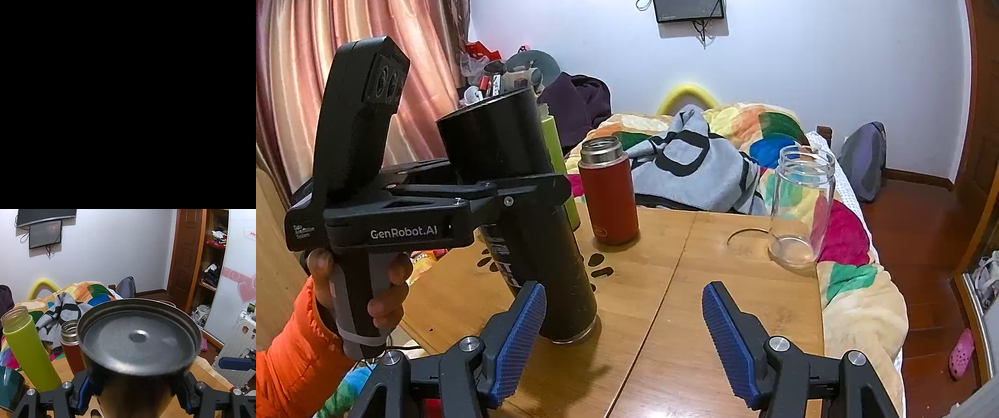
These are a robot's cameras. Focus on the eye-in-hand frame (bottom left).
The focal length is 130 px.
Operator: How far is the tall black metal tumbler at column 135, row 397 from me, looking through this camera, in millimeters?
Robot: 58
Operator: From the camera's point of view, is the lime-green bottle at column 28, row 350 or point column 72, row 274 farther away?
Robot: point column 72, row 274
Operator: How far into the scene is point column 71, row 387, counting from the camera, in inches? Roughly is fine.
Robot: 3
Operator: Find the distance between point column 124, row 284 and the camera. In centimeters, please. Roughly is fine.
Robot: 184
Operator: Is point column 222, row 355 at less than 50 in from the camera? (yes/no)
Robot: Yes
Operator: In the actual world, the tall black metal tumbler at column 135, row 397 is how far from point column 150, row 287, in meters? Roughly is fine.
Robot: 2.44
